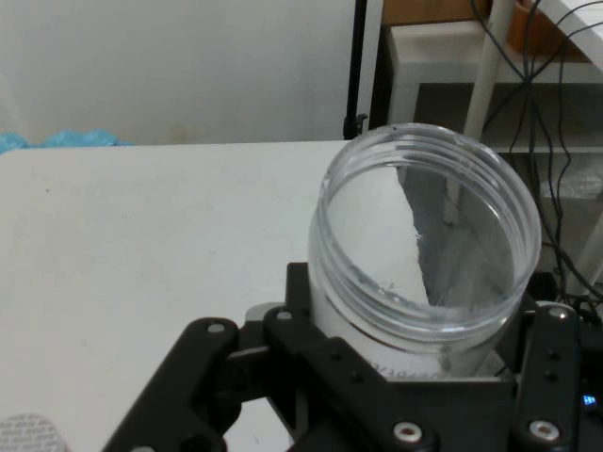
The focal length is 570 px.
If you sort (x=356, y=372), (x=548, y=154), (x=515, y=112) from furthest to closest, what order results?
(x=548, y=154) → (x=515, y=112) → (x=356, y=372)

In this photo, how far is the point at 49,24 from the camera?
1089 mm

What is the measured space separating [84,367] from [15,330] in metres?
0.10

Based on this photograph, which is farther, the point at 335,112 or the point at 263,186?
the point at 335,112

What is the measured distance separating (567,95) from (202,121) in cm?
92.8

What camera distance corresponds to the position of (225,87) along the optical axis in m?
1.22

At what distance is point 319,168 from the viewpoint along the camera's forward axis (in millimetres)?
830

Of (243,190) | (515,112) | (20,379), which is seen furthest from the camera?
(515,112)

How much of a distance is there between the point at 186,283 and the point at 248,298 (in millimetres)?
79

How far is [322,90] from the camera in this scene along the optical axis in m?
1.25

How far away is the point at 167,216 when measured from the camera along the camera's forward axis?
76.4 centimetres

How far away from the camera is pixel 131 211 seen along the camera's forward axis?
769mm

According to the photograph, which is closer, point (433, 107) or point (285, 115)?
point (285, 115)

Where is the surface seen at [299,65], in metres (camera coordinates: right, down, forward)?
(-0.006, -0.338, 1.205)

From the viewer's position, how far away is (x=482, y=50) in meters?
1.13

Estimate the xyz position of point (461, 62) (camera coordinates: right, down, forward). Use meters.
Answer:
(0.331, -0.339, 1.194)

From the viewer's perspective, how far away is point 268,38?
3.793 feet

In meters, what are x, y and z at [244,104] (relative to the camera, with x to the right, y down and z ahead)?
(-0.127, -0.266, 1.260)

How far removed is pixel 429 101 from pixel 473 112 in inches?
11.76

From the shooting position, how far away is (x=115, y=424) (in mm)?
568

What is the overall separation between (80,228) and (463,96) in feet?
3.63

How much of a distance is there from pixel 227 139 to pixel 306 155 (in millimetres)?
517
